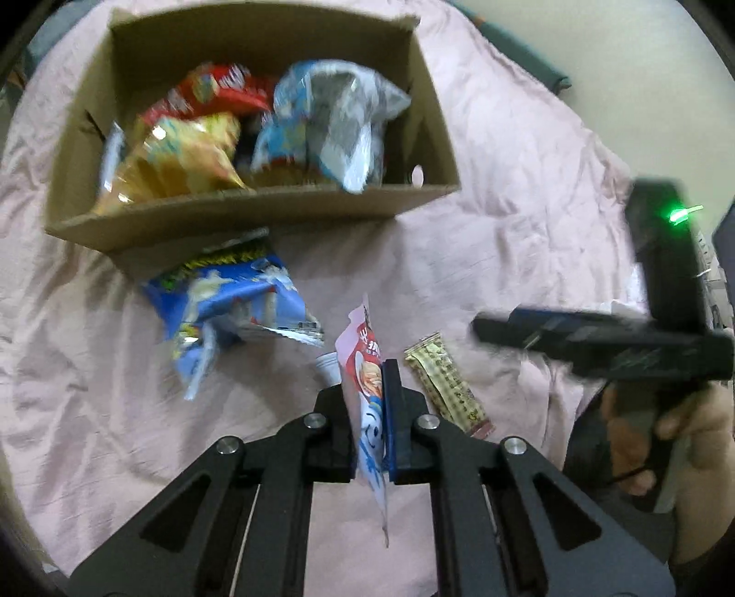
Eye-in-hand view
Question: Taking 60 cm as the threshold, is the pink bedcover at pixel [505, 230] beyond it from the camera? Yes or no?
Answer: No

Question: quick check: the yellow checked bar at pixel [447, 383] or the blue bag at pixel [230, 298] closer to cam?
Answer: The blue bag is closest.

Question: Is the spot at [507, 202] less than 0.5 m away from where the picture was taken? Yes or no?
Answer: Yes

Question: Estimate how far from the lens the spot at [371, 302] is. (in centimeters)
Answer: Around 22.4 cm.

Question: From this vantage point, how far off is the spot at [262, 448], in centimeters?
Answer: Roughly 6.5 cm.

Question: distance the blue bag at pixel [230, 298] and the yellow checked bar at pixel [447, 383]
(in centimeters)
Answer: Straight line: 16.4 cm.

